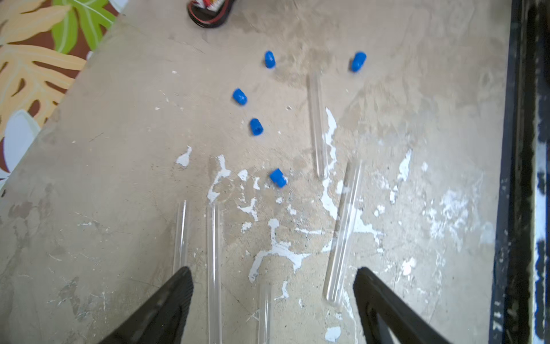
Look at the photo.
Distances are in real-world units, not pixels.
As the crow flies, point (265, 246) to point (277, 23) is 34 centimetres.
From the lens, point (219, 229) is about 25 centimetres away.
For point (406, 312) versus point (281, 216), the deeper object is point (281, 216).
Measured from the camera, point (194, 150) is 29 centimetres away.
